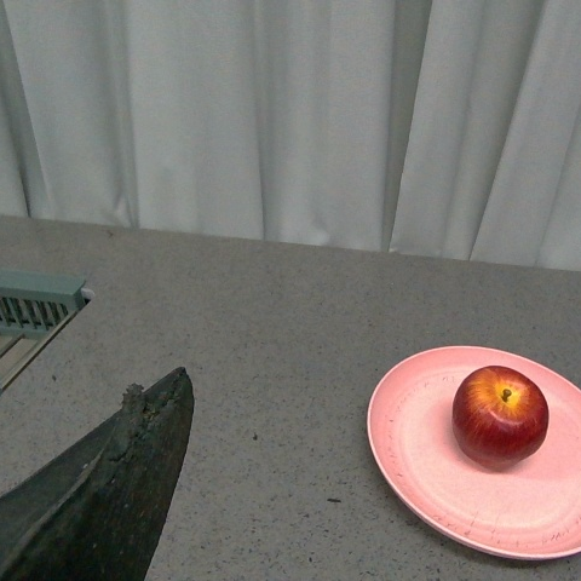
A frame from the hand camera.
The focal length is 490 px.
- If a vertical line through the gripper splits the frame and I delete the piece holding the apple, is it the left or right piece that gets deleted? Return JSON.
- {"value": "right"}
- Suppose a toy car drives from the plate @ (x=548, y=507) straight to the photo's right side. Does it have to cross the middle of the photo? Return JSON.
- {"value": "no"}
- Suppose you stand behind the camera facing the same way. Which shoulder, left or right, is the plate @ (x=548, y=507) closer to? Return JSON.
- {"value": "right"}
